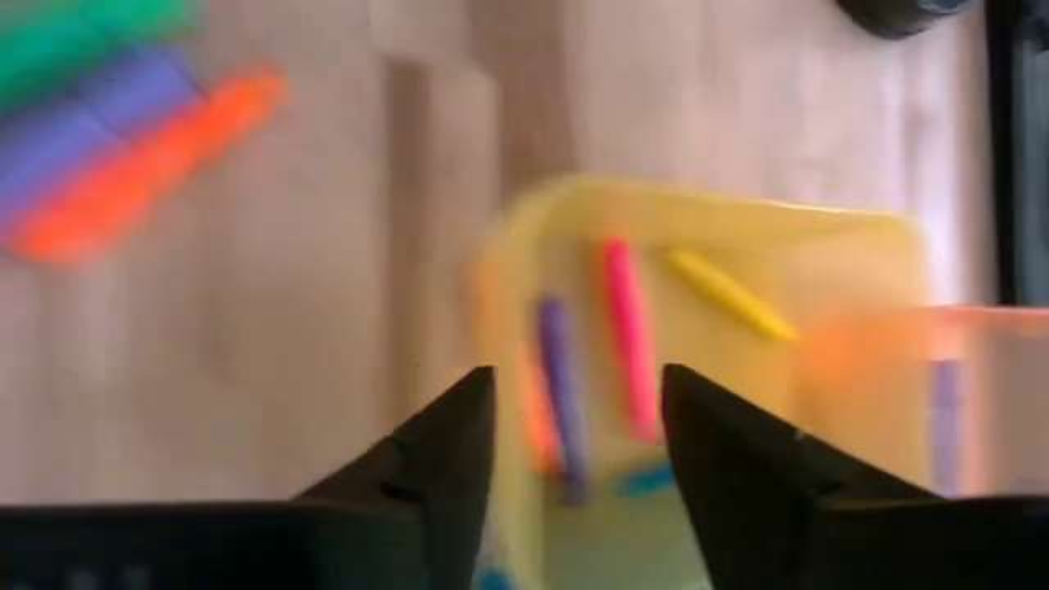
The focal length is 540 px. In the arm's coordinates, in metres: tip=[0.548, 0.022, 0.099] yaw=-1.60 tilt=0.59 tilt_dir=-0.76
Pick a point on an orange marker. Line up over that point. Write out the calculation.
Orange marker: pixel (95, 207)
Spot straight below the gripper: (446, 362)
Error right in the image ≈ -0.106 m
Error up in the image ≈ 0.046 m
Image right, in the arm's axes = (cos(yaw), sin(yaw)) = (cos(-1.60), sin(-1.60)) = (-0.029, -1.000)
Image up, in the arm's axes = (-sin(yaw), cos(yaw)) = (1.000, -0.029)
Move = error right × image right + error up × image up = -0.106 × (-0.029, -1.000) + 0.046 × (1.000, -0.029) = (0.049, 0.105) m
New position = tip + move = (0.548, 0.022) + (0.049, 0.105) = (0.597, 0.127) m
Length of the move = √(0.049² + 0.105²) = 0.116 m
Lined up before moving (within 0.02 m)? 0.116 ≥ 0.02, so no
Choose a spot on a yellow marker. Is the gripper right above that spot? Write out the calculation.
Yellow marker: pixel (718, 287)
Spot straight below the gripper: (446, 362)
Error right in the image ≈ 0.129 m
Error up in the image ≈ 0.032 m
Image right, in the arm's axes = (cos(yaw), sin(yaw)) = (cos(-1.60), sin(-1.60)) = (-0.029, -1.000)
Image up, in the arm's axes = (-sin(yaw), cos(yaw)) = (1.000, -0.029)
Move = error right × image right + error up × image up = 0.129 × (-0.029, -1.000) + 0.032 × (1.000, -0.029) = (0.028, -0.130) m
New position = tip + move = (0.548, 0.022) + (0.028, -0.130) = (0.576, -0.108) m
Length of the move = √(0.028² + (-0.130)²) = 0.133 m
Lined up (within 0.02 m)? 0.133 ≥ 0.02, so no
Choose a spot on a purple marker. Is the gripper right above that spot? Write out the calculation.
Purple marker: pixel (554, 343)
Spot straight below the gripper: (446, 362)
Error right in the image ≈ 0.044 m
Error up in the image ≈ 0.006 m
Image right, in the arm's axes = (cos(yaw), sin(yaw)) = (cos(-1.60), sin(-1.60)) = (-0.029, -1.000)
Image up, in the arm's axes = (-sin(yaw), cos(yaw)) = (1.000, -0.029)
Move = error right × image right + error up × image up = 0.044 × (-0.029, -1.000) + 0.006 × (1.000, -0.029) = (0.005, -0.044) m
New position = tip + move = (0.548, 0.022) + (0.005, -0.044) = (0.553, -0.022) m
Length of the move = √(0.005² + (-0.044)²) = 0.044 m
Lined up (within 0.02 m)? 0.044 ≥ 0.02, so no
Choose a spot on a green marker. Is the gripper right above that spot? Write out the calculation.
Green marker: pixel (59, 38)
Spot straight below the gripper: (446, 362)
Error right in the image ≈ -0.112 m
Error up in the image ≈ 0.088 m
Image right, in the arm's axes = (cos(yaw), sin(yaw)) = (cos(-1.60), sin(-1.60)) = (-0.029, -1.000)
Image up, in the arm's axes = (-sin(yaw), cos(yaw)) = (1.000, -0.029)
Move = error right × image right + error up × image up = -0.112 × (-0.029, -1.000) + 0.088 × (1.000, -0.029) = (0.091, 0.109) m
New position = tip + move = (0.548, 0.022) + (0.091, 0.109) = (0.639, 0.131) m
Length of the move = √(0.091² + 0.109²) = 0.142 m
Lined up (within 0.02 m)? 0.142 ≥ 0.02, so no
